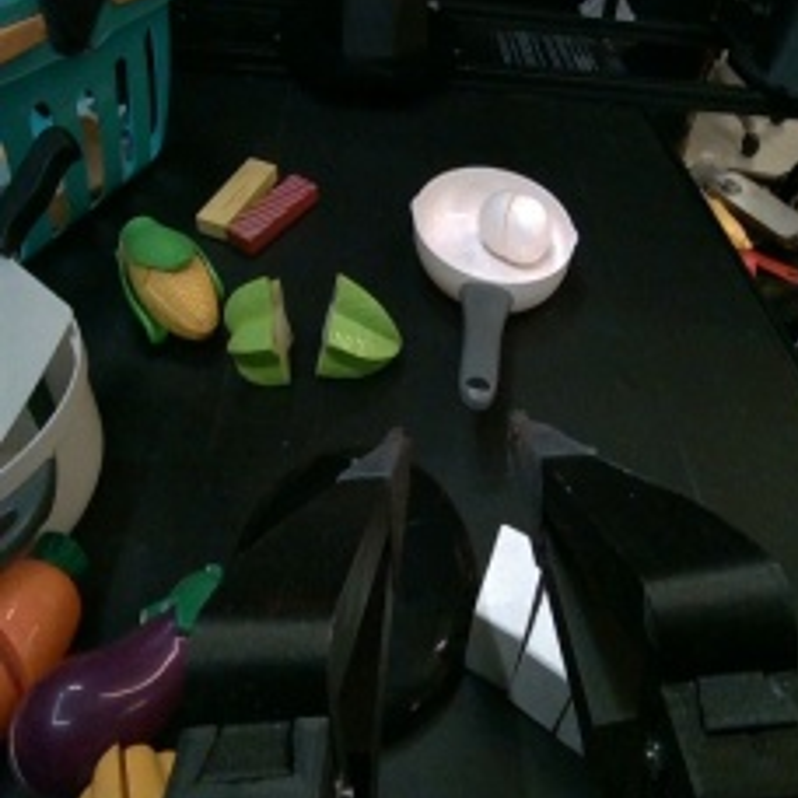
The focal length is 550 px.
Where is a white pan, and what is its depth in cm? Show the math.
Position in the image: (446, 208)
Edges: (448, 295), (569, 259)
Span in pixels = √((569 - 448)² + (295 - 259)²) = 126 px
Actual span ≈ 9.1 cm
Depth = focal length · actual span / span in pixels = 550 · 9.1 / 126 = 39.7 cm
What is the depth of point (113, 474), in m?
0.284
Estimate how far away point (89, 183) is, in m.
0.389
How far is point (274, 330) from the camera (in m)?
0.311
